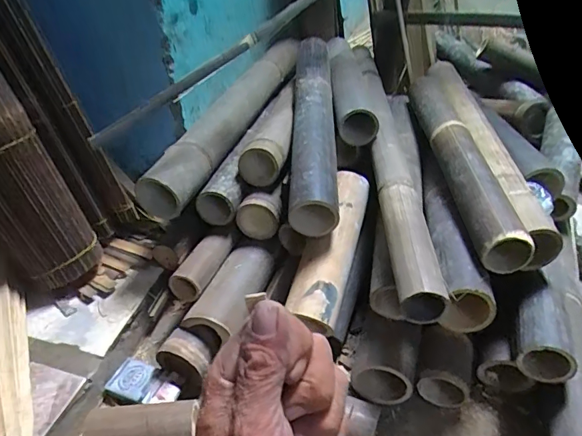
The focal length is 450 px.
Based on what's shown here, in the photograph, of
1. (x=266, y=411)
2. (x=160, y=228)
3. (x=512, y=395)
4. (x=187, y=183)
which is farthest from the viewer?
(x=160, y=228)

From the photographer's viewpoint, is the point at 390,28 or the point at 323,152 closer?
the point at 323,152

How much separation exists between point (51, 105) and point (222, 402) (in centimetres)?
57.3

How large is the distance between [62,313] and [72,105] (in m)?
0.298

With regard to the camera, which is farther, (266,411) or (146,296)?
(146,296)

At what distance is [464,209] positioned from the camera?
563mm

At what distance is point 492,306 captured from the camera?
0.487 m

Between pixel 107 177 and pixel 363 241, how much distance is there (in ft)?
1.357

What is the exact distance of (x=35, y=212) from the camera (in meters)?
0.649

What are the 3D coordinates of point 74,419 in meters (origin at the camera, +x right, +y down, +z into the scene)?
(-0.265, 0.246, 0.553)

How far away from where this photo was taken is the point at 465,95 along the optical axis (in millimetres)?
791

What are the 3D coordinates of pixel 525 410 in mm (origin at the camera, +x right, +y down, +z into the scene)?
(294, 242, 571)

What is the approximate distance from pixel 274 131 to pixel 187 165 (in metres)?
0.165

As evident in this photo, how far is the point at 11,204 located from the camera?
25.41 inches

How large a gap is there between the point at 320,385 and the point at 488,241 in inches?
12.97

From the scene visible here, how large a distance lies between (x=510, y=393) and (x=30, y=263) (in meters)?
0.717

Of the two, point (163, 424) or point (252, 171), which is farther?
point (252, 171)

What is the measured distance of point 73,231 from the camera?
67.2 centimetres

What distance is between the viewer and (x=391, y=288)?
0.549 metres

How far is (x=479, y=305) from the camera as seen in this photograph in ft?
1.591

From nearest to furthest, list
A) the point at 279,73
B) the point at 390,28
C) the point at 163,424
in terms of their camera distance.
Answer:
1. the point at 163,424
2. the point at 279,73
3. the point at 390,28

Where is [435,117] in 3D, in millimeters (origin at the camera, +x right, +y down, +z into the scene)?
(227, -159, 711)

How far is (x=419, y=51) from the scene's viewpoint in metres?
1.148
